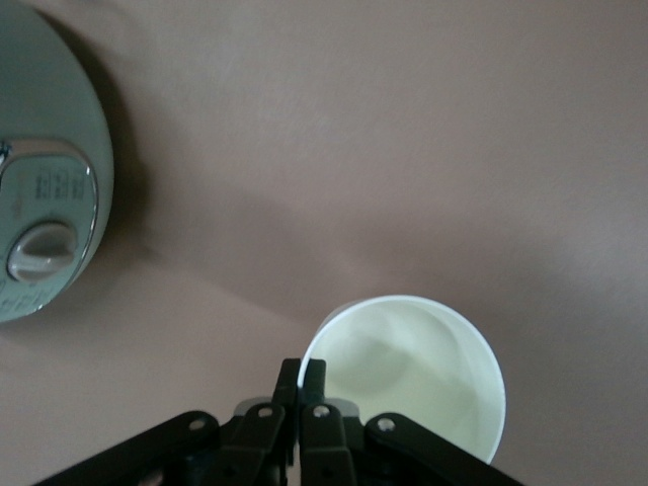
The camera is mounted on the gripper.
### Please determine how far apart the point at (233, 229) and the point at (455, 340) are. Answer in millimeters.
184 mm

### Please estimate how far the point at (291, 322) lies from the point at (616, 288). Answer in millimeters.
233 mm

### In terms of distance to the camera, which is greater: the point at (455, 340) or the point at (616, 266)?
the point at (616, 266)

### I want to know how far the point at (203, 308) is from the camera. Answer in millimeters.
313 mm

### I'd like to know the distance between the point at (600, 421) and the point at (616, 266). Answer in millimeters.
116 mm

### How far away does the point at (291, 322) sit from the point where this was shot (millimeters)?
305 mm

